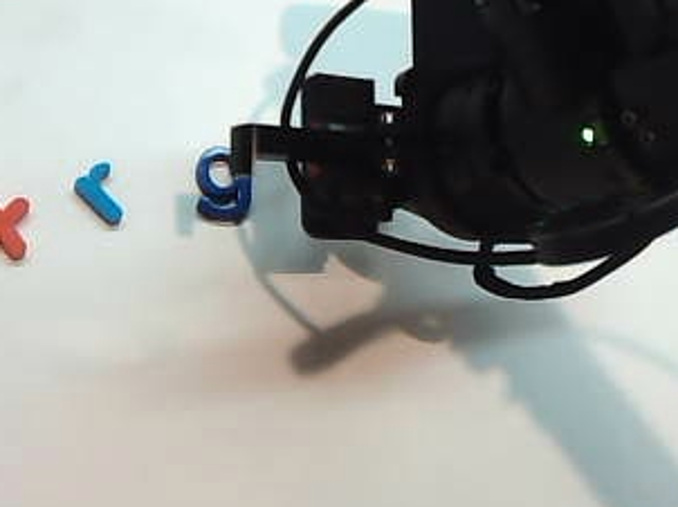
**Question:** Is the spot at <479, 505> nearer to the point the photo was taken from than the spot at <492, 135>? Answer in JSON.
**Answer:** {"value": false}

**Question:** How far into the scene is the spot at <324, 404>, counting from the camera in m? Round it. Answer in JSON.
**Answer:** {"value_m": 0.43}

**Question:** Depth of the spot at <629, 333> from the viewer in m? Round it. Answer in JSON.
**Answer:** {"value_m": 0.48}

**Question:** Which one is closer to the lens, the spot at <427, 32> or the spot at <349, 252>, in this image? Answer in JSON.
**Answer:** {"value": "spot at <427, 32>"}

